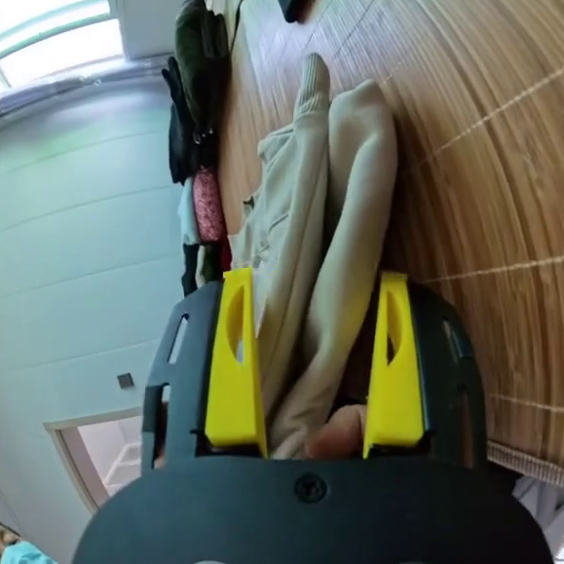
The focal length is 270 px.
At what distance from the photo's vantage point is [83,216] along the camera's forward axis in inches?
72.28

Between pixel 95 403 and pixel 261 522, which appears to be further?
pixel 95 403

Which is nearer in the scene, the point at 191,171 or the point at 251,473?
the point at 251,473

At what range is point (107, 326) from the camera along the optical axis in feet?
5.83

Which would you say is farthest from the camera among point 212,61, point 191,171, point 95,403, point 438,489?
point 95,403

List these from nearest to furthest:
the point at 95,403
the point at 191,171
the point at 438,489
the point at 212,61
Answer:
the point at 438,489 → the point at 212,61 → the point at 191,171 → the point at 95,403

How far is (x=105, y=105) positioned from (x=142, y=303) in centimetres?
187.1

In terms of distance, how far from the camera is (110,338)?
5.803 feet

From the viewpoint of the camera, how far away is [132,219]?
193.9 cm

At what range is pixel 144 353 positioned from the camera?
1.82 metres

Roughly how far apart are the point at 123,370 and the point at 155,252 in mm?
891

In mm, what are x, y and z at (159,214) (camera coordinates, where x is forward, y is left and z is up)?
(1996, 964, 515)

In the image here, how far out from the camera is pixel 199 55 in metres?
0.61

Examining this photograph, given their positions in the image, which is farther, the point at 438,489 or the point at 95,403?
the point at 95,403

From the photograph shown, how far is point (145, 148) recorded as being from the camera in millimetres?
2035

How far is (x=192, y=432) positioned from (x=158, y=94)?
296.1 cm

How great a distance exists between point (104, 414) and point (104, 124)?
2.36m

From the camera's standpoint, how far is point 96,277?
180.4 centimetres

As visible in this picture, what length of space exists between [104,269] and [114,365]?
2.293ft

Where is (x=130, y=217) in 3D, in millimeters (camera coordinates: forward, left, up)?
(1935, 1190, 490)

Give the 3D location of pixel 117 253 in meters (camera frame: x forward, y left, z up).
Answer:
(1.874, 1.248, 0.210)

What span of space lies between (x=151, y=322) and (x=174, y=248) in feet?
1.87

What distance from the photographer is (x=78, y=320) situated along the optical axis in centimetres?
171.3
